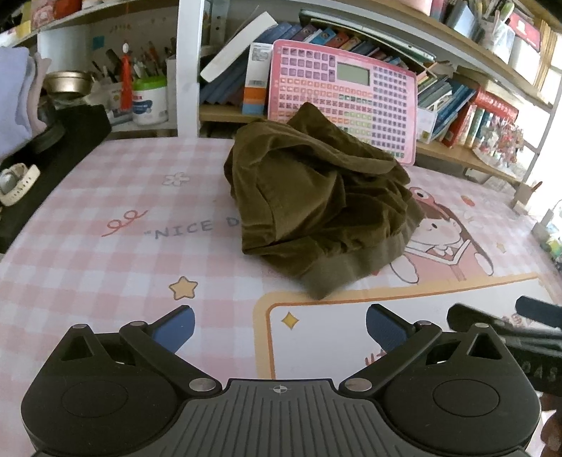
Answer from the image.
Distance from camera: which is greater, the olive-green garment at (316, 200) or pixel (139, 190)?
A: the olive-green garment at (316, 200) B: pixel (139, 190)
B
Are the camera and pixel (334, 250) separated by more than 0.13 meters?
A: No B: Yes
B
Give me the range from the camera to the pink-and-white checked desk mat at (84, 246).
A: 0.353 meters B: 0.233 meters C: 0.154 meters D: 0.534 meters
B
